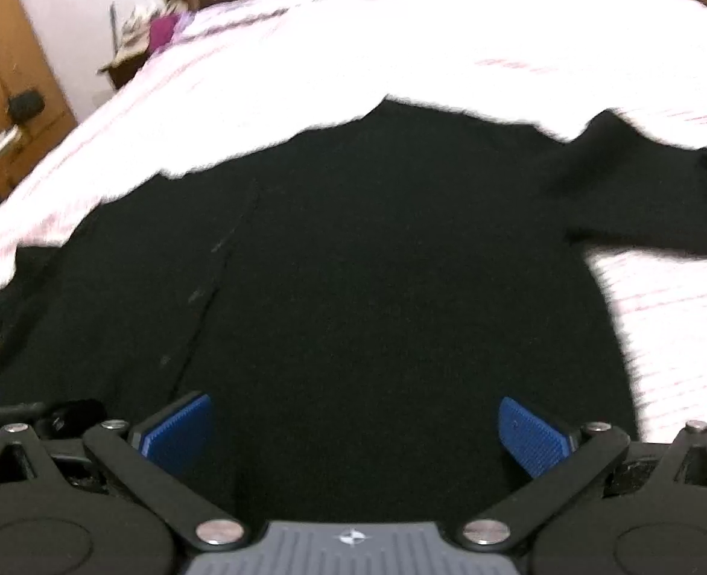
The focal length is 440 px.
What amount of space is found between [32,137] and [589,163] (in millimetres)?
2783

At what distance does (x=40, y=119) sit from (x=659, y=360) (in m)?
2.958

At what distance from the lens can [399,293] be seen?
251mm

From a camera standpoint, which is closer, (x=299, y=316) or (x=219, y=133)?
(x=299, y=316)

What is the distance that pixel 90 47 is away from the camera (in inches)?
81.48

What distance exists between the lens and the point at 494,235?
26.5 cm

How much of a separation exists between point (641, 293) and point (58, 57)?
3112mm

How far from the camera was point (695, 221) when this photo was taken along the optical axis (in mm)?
233

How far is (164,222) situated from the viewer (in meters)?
0.391

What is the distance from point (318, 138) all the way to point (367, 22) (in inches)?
24.19

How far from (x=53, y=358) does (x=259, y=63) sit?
0.727 metres

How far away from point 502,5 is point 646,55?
40.6cm

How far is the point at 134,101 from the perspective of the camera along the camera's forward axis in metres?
0.901

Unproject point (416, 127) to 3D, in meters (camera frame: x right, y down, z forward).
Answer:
(0.055, -0.141, 0.379)

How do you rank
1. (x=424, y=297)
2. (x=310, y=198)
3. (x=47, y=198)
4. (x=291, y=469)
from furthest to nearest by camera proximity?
(x=47, y=198), (x=310, y=198), (x=424, y=297), (x=291, y=469)

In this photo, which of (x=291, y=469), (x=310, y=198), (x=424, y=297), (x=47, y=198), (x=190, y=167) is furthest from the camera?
(x=47, y=198)

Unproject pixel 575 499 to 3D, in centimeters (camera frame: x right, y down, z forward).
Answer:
(3.7, 3.5, 6.3)

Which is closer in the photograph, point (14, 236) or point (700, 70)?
point (700, 70)

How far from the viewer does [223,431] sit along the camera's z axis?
0.210 meters

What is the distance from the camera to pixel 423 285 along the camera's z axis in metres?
0.251

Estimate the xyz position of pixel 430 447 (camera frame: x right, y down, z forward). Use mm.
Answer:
(33, 68, 181)

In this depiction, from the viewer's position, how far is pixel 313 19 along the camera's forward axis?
40.54 inches

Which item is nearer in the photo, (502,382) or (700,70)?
(502,382)
